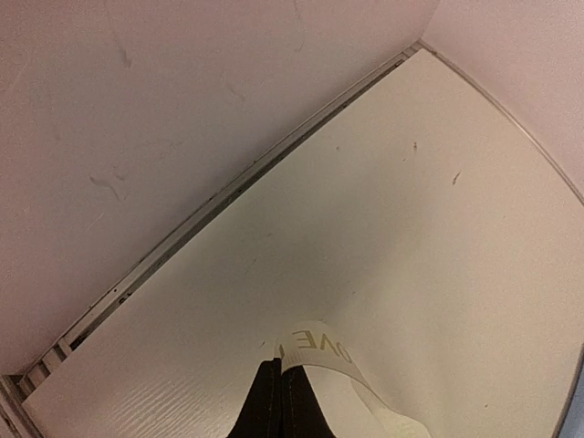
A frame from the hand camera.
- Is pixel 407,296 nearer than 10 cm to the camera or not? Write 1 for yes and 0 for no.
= 0
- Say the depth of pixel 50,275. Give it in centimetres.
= 17.7
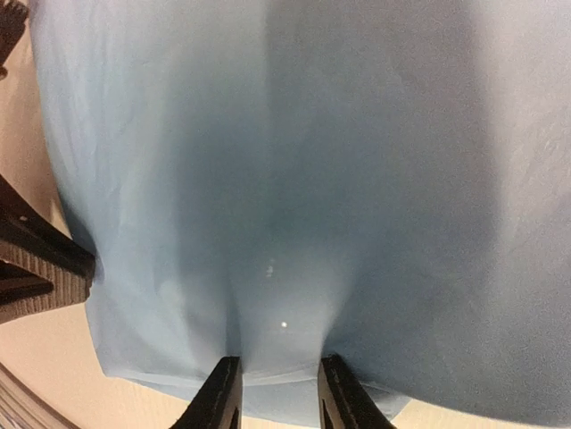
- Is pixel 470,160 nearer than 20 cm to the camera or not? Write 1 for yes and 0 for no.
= 1
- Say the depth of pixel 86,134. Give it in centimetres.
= 11.3
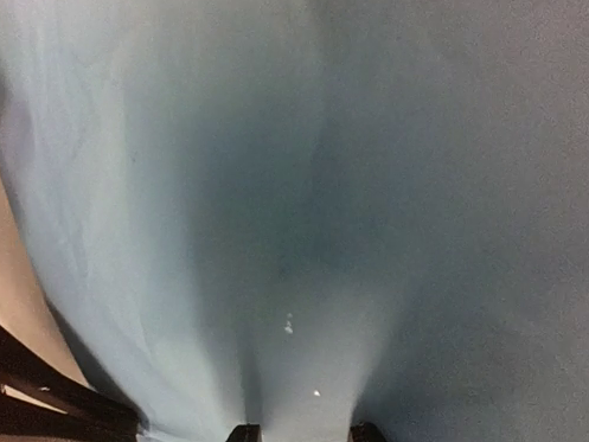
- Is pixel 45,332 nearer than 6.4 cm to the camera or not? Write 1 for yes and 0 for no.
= 0
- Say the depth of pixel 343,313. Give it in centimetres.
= 9.3
